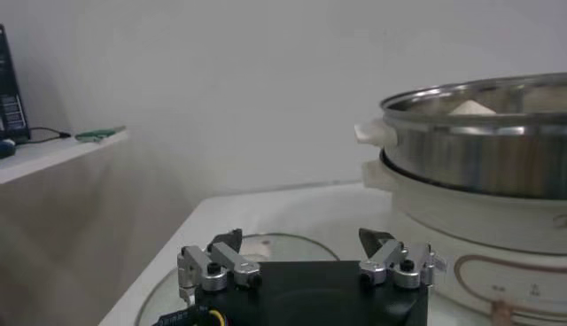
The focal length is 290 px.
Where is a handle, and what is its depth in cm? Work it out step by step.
Location: (375, 133)
Edge pixels: (355, 133), (396, 133)
Size in pixels = 396 − 355 = 41 px
Actual size ≈ 4.7 cm
Distance from the camera = focal length × actual size / size in pixels = 290 × 4.7 / 41 = 33.2 cm
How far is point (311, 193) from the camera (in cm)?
68.8
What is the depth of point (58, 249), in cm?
86.3
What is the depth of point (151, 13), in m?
0.641
